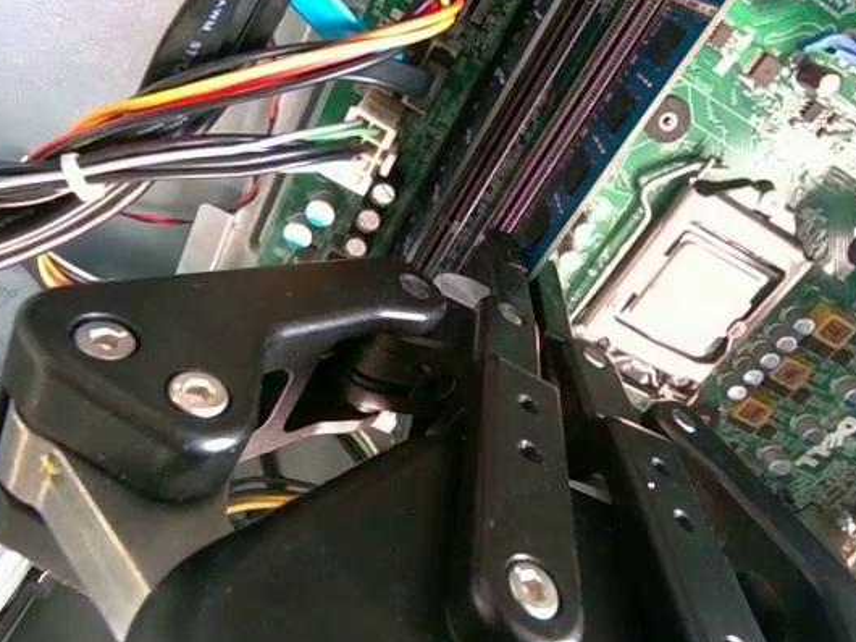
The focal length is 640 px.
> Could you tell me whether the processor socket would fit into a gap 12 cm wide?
yes
